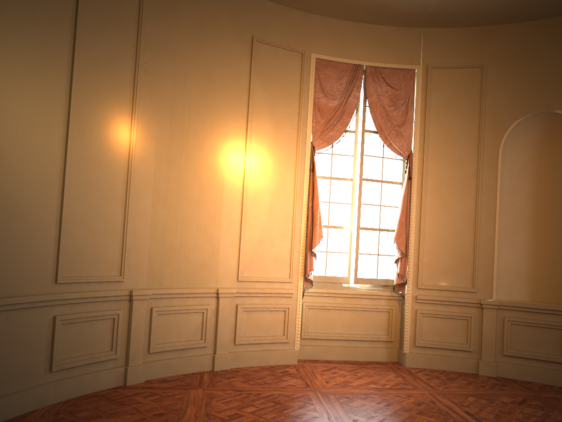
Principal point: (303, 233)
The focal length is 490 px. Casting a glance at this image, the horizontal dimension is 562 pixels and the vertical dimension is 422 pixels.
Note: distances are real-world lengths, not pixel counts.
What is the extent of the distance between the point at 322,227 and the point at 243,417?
9.45 feet

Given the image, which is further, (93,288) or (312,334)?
(312,334)

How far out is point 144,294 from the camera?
4.64m

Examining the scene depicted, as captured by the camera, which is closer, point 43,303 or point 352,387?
point 43,303

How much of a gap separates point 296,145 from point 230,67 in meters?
1.15

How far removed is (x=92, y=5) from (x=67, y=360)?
9.89ft

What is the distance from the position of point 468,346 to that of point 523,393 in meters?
0.93

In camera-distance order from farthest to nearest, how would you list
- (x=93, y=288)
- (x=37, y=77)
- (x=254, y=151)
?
1. (x=254, y=151)
2. (x=93, y=288)
3. (x=37, y=77)

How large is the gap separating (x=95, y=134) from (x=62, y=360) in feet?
6.34

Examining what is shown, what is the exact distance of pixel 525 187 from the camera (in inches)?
242

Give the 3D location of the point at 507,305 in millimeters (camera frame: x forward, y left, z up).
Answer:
(5748, -2415, -853)

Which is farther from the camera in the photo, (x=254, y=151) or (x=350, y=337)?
(x=350, y=337)

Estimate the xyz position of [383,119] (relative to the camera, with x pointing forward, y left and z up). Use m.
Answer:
(6.11, -1.01, 1.43)

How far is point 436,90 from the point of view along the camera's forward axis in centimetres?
612

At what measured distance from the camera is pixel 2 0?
3.36m

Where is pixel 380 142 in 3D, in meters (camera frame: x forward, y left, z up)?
(6.26, -0.99, 1.18)

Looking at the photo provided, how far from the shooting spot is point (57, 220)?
155 inches

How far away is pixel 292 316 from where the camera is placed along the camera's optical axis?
581 centimetres

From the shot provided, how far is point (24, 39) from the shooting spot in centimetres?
357

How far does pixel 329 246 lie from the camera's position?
620cm

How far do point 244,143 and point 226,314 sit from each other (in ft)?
6.32

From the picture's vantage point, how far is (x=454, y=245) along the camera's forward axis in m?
5.99

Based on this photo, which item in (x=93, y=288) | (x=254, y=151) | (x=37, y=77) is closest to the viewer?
(x=37, y=77)
